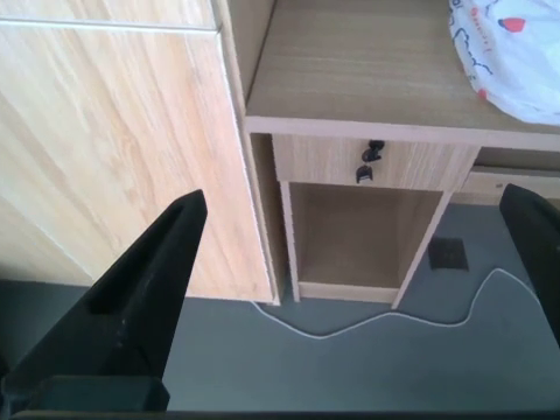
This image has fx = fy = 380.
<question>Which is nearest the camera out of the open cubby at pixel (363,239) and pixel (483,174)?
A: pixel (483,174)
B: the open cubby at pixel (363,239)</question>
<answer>A</answer>
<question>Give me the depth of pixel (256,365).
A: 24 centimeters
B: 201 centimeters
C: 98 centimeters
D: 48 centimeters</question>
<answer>C</answer>
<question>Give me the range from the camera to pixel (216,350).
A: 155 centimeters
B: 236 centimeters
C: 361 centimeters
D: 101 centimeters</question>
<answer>D</answer>
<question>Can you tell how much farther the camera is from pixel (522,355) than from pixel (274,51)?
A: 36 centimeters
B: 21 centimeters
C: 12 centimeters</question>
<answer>A</answer>
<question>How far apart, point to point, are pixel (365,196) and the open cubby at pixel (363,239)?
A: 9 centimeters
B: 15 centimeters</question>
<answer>B</answer>
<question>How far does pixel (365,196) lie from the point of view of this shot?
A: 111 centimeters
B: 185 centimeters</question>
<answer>A</answer>
